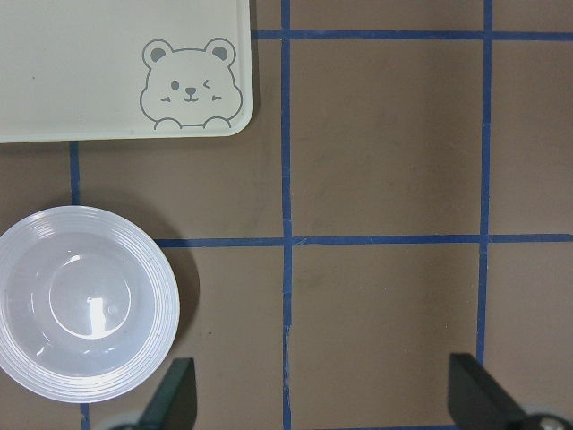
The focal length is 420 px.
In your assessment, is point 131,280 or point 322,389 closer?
point 131,280

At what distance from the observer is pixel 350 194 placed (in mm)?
496

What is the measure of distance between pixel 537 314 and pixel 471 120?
10.02 inches

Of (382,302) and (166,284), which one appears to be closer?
(166,284)

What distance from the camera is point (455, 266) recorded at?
1.664 ft

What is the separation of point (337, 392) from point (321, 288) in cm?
13.3

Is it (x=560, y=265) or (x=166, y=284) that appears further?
(x=560, y=265)

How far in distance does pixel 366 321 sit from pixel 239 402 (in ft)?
0.606

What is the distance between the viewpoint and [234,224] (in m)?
0.493

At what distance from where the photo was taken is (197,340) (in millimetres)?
502

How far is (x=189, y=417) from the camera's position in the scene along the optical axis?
0.139 meters

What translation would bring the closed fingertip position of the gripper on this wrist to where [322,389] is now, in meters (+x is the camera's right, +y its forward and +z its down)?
(0.030, 0.352, 0.157)

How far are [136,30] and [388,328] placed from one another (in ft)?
1.500

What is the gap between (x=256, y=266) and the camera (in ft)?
1.634

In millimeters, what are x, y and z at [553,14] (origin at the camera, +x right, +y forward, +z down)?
(314, 488, -237)

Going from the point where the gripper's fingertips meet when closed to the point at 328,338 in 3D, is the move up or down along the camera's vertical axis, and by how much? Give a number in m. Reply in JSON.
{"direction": "down", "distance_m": 0.092}

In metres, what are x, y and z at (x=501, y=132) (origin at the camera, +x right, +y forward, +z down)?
(0.255, 0.497, -0.099)

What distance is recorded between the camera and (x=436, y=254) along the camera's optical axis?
50.5 centimetres

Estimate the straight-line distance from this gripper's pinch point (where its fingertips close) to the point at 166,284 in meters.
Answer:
0.340

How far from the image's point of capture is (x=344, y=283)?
504 mm

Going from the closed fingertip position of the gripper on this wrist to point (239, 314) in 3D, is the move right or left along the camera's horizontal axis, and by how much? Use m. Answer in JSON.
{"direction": "left", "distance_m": 0.071}

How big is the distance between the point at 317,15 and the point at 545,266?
40.9cm

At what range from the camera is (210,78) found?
1.566 feet

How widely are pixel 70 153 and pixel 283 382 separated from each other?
371 mm

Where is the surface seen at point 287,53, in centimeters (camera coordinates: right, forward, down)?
(-0.1, 48.1, -18.7)
